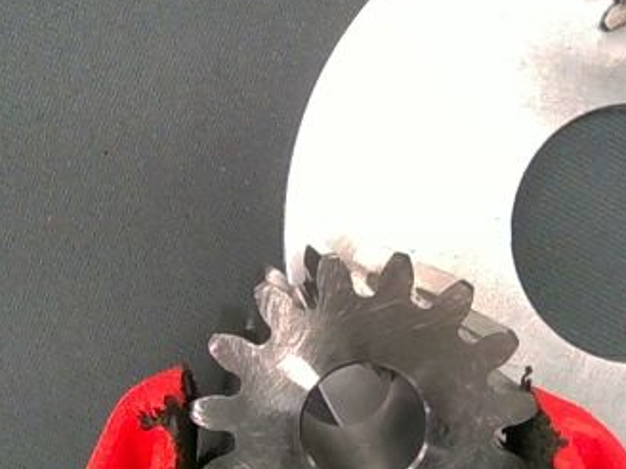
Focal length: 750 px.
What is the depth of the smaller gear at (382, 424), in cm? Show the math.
Physical size ≈ 3.3 cm
Endpoints: (231, 394), (504, 449)
Size in the image = √((504 − 231)² + (449 − 394)²) = 278 px
Distance = focal length × physical size ÷ size in the image = 750 × 3.3 ÷ 278 = 8.9 cm
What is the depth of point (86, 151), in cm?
14.6
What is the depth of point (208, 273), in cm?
14.7
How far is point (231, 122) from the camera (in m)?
0.148
